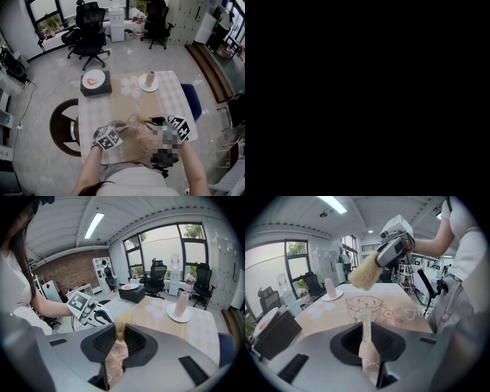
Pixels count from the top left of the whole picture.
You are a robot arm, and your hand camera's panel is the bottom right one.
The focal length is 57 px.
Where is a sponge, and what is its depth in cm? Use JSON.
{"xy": [364, 275], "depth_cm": 11.1}
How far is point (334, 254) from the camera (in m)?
2.097
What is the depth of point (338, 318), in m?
0.198
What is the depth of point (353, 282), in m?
0.115
